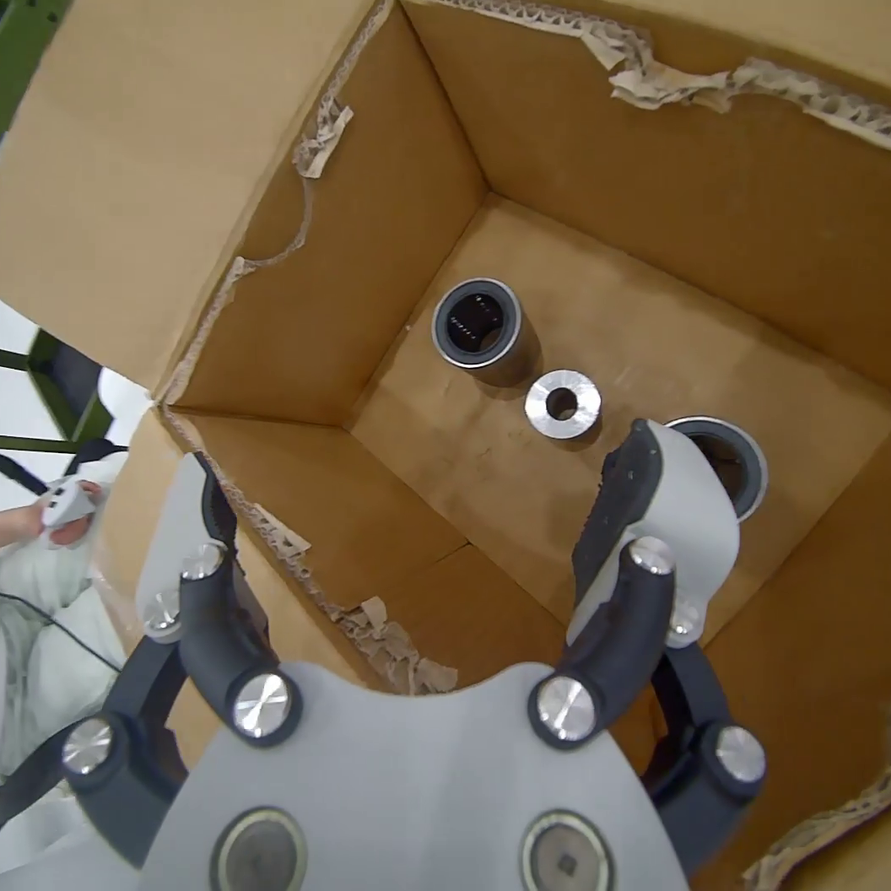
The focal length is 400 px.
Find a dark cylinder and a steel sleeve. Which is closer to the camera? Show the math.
Dark cylinder: at (479, 328), depth ≈ 26.6 cm
Steel sleeve: at (742, 477), depth ≈ 17.0 cm
Compare the depths: 17.0 < 26.6
Closer: steel sleeve
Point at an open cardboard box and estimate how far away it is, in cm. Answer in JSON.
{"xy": [666, 212], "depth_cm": 19.1}
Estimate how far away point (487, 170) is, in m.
0.27
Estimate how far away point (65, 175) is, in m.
0.17
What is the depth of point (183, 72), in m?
0.16
